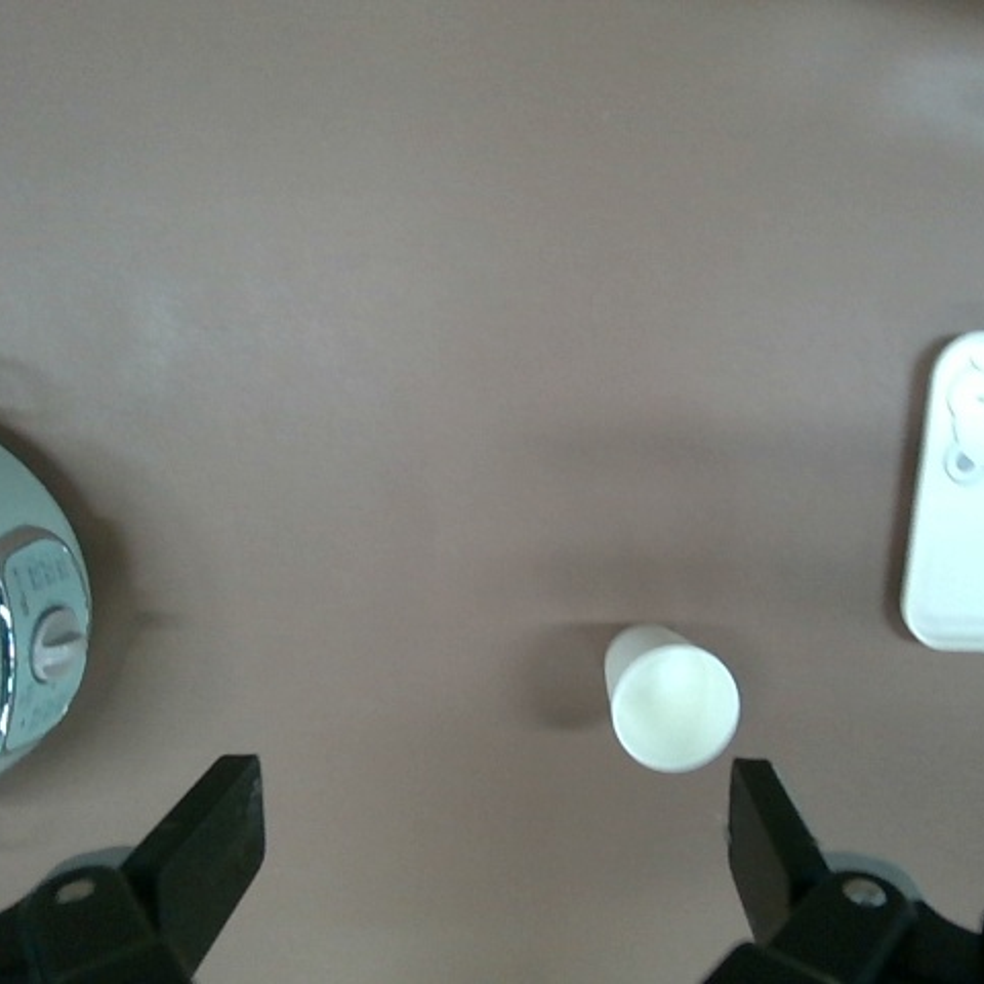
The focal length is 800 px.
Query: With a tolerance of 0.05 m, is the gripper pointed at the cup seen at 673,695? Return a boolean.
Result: false
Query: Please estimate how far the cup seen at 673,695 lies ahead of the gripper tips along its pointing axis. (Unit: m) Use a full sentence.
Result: Looking down the gripper's axis, the fingertips are behind the cup seen at 673,695 by 0.304 m.
